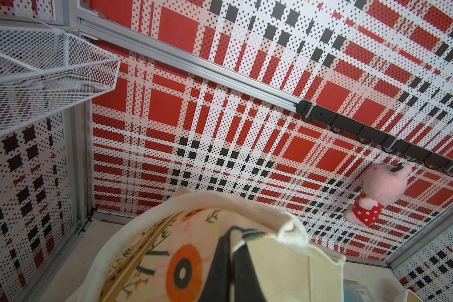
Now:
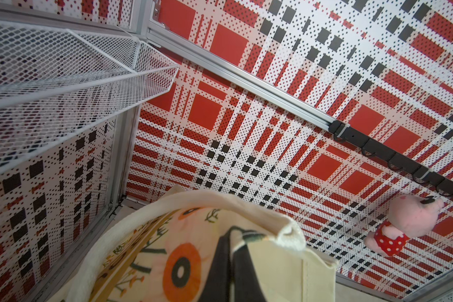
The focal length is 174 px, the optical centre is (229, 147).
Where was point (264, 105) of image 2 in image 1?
[228, 93]
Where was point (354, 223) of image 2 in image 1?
[334, 199]
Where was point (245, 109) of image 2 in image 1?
[209, 100]
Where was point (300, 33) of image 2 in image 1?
[254, 9]
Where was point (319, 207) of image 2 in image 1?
[299, 188]
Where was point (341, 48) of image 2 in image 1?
[298, 23]
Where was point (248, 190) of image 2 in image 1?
[227, 183]
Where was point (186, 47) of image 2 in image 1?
[128, 36]
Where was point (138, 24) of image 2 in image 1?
[64, 13]
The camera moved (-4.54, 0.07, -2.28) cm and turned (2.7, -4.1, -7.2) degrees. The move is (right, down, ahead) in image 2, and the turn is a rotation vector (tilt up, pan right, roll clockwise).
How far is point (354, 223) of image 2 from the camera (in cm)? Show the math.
In image 1: (334, 199)
Lens distortion: small, but non-square pixels can throw off triangulation
Depth by eye: about 59.3 cm
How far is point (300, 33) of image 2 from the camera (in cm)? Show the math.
In image 1: (254, 9)
Lens distortion: small, but non-square pixels can throw off triangulation
Depth by eye: about 34.7 cm
